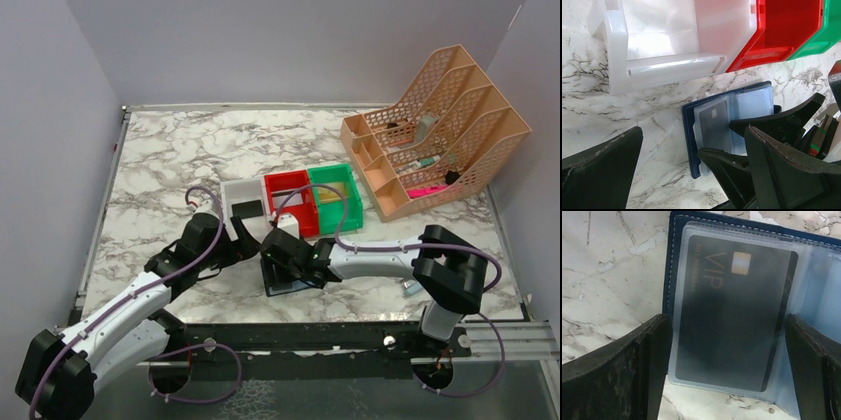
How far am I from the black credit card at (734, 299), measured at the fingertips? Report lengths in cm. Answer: ~1.2cm
